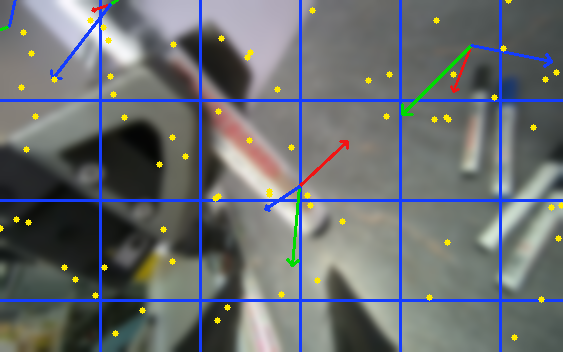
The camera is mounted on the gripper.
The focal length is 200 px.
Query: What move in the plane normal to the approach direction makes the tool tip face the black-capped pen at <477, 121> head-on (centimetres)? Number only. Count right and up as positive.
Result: [+23.6, +2.8]
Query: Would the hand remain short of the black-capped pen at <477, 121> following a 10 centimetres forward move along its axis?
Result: Yes
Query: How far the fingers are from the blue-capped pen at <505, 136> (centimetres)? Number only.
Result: 28.9
